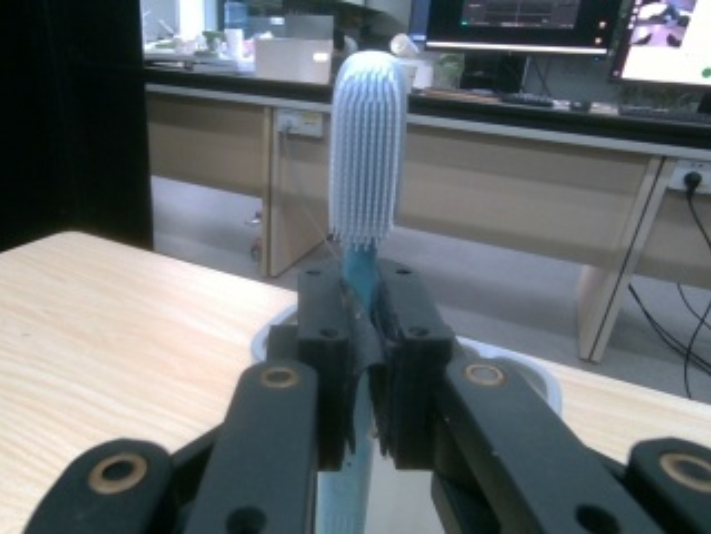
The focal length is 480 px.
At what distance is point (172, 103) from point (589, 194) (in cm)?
145.7

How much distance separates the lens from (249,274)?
6.304ft

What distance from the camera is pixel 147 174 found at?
1.374m

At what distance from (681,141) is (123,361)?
101.6 cm

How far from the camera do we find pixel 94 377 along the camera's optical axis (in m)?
0.375

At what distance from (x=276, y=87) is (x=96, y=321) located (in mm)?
810

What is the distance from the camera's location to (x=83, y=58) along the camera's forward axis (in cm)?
125.3

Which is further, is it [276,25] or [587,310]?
[276,25]

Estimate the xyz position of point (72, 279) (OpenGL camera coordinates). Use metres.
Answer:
(-0.319, -0.014, -0.515)

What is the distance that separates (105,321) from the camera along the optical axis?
1.470 ft

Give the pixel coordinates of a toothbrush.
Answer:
(367, 143)

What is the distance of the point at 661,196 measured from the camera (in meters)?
1.359

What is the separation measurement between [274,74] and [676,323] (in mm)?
1673

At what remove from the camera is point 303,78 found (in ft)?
5.134

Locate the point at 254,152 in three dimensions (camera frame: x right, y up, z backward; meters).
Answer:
(-0.370, 0.416, -1.729)

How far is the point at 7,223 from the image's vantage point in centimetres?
129.1

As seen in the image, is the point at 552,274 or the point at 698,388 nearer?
the point at 698,388

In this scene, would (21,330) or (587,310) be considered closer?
(21,330)
